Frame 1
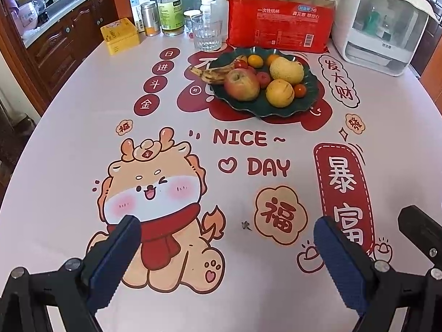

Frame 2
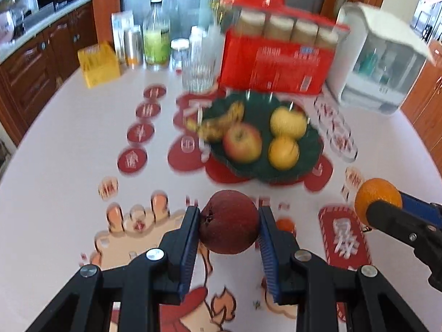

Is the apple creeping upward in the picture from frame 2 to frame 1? yes
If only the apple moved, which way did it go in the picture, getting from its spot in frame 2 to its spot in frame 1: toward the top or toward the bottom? toward the top
